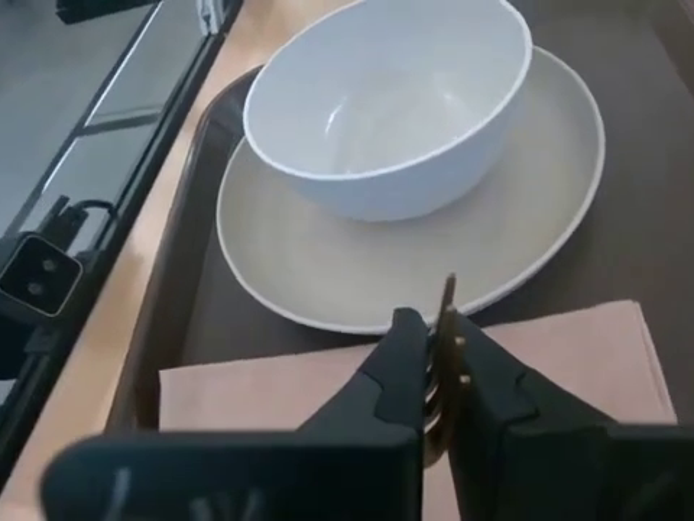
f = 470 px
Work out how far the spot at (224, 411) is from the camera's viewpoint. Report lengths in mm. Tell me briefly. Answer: The spot at (224, 411) sits 243 millimeters from the camera.
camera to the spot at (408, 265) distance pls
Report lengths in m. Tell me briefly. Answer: The distance from the camera to the spot at (408, 265) is 0.248 meters.
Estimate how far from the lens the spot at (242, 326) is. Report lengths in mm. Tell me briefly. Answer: The camera sees the spot at (242, 326) at a depth of 277 millimeters.
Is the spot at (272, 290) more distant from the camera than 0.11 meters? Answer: yes
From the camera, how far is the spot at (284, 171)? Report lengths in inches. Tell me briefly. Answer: The camera is separated from the spot at (284, 171) by 8.4 inches.
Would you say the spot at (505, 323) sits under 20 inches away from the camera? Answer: yes
